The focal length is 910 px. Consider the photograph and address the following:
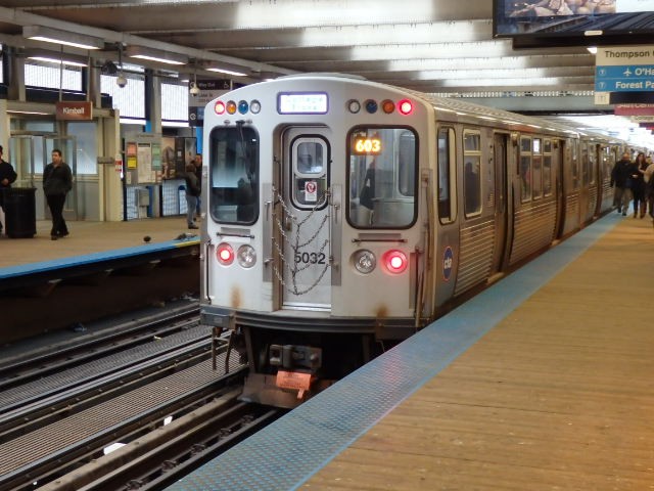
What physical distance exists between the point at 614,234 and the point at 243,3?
8.62 metres

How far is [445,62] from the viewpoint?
71.0 feet

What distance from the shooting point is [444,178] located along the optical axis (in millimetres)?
8375

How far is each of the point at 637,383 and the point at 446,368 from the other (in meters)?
1.29

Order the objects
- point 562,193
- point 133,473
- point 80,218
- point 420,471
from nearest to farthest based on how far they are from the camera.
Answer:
point 420,471 < point 133,473 < point 562,193 < point 80,218

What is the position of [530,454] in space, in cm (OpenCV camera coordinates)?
(103, 106, 463)

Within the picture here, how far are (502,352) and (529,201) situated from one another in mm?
6028

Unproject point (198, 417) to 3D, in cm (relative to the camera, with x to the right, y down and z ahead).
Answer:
(-115, 155, 820)

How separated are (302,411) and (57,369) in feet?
19.1

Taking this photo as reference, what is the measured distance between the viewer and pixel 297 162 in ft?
26.7

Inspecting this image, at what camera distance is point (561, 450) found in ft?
15.4

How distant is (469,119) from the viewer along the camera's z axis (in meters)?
9.24

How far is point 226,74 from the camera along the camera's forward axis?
2316 centimetres

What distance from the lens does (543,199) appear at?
45.5ft

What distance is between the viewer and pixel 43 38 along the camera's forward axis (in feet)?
50.8

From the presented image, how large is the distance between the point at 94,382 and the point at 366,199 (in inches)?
154

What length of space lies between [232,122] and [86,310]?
5887mm

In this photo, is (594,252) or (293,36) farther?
(293,36)

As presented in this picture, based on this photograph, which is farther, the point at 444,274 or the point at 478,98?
the point at 478,98

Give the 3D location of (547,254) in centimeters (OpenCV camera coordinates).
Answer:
(337, 13, 1395)

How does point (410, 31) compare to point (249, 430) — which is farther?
point (410, 31)

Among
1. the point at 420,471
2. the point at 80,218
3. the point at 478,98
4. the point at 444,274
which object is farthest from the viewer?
the point at 478,98

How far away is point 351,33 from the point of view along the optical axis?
695 inches
